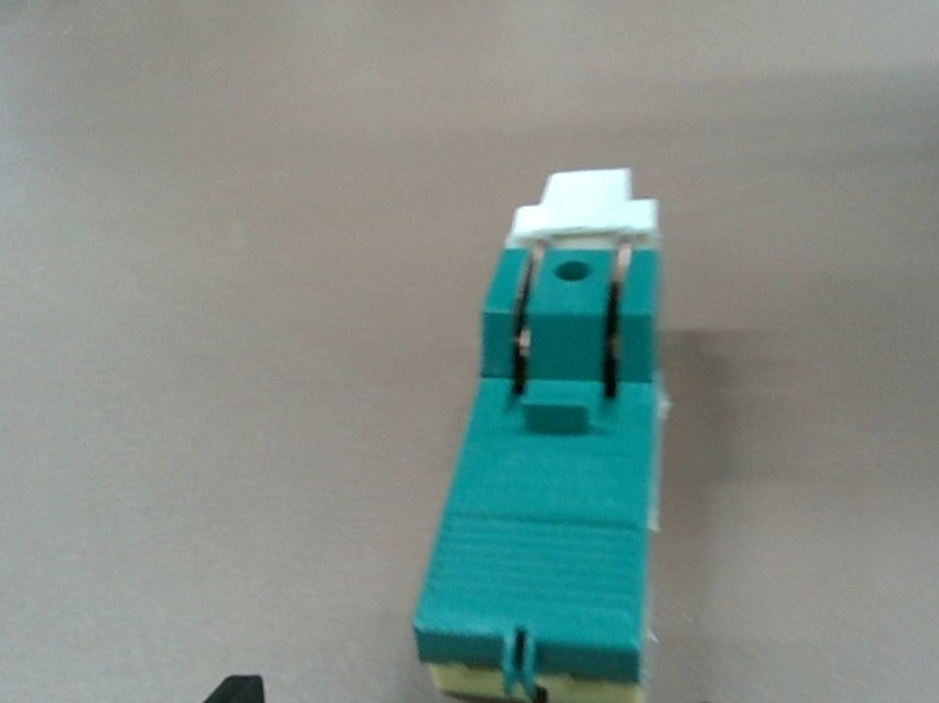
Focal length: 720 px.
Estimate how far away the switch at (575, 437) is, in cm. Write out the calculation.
Actual size ≈ 4.4 cm
Edge pixels: (467, 429), (660, 445)
Apparent size = √((660 − 467)² + (445 − 429)²) = 194 px
Depth = focal length × actual size ÷ apparent size = 720 × 4.4 ÷ 194 = 16.3 cm
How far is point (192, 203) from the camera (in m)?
0.331
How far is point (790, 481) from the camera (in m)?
0.186
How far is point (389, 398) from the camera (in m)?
0.224
